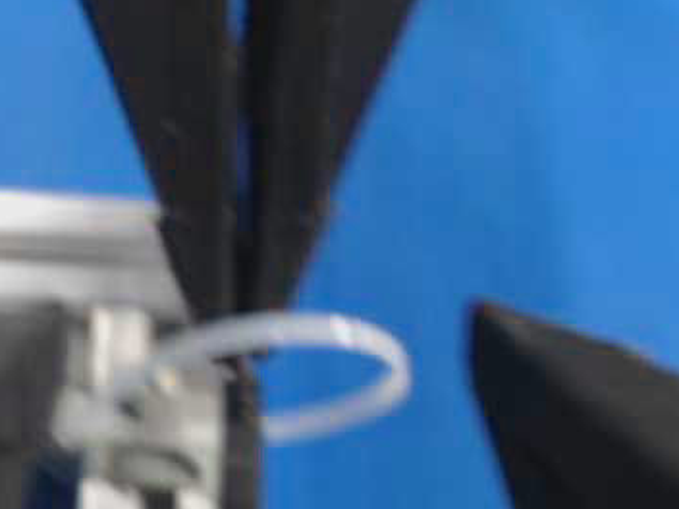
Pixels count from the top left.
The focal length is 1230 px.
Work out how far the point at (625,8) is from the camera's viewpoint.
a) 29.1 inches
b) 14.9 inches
b
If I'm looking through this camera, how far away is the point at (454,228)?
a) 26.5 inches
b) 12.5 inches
b
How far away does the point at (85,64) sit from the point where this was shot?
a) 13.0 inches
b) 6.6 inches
a
